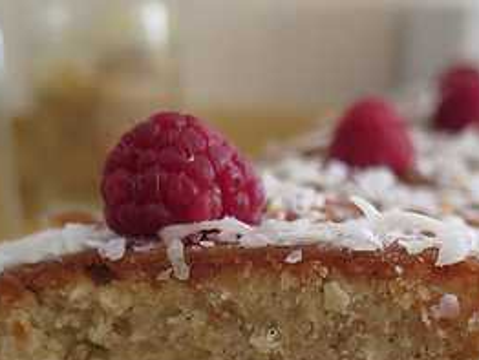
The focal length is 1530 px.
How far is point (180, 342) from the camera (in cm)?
18.9
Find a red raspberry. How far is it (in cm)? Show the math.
Location: (176, 178)
Opposite edges: (101, 178), (258, 180)
Span in pixels = sqrt((258 - 101)**2 + (180 - 178)**2) = 157 px
Real span ~ 2.0 cm
Distance = focal length * real span / span in pixels = 1530 * 2.0 / 157 = 19.5 cm
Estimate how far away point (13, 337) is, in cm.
19.3
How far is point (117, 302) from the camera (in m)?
0.188
